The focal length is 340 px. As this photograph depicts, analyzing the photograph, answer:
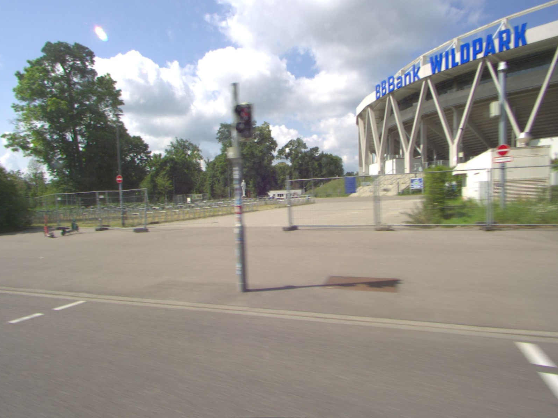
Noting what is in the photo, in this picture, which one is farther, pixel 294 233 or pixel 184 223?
pixel 184 223

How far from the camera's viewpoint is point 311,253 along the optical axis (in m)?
9.22

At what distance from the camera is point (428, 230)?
41.0ft

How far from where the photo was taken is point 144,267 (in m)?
8.37

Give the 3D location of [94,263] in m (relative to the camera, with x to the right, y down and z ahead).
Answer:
(-4.99, 1.42, 9.07)

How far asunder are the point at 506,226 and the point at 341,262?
7.59m

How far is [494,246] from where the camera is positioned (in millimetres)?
9193

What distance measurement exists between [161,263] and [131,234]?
731 cm

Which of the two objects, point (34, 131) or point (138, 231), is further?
point (34, 131)

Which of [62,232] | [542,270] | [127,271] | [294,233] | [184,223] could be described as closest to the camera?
[542,270]

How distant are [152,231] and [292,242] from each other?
8354mm

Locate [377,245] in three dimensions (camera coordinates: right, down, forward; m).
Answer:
(2.85, 1.01, 9.94)

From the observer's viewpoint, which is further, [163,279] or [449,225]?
[449,225]

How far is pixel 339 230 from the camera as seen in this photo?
1359 cm

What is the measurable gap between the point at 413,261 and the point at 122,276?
6576mm

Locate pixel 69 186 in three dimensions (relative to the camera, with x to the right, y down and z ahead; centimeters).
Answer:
(-2674, -270, 4294)

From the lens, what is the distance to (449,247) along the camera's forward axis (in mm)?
9277

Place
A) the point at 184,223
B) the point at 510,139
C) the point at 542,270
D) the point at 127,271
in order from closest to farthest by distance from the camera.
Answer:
the point at 542,270
the point at 127,271
the point at 184,223
the point at 510,139

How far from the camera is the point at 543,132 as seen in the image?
6627 cm

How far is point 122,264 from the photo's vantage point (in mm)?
8816

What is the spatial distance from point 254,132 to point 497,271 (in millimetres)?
5277

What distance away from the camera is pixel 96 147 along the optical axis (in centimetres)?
4330

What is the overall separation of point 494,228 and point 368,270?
745cm
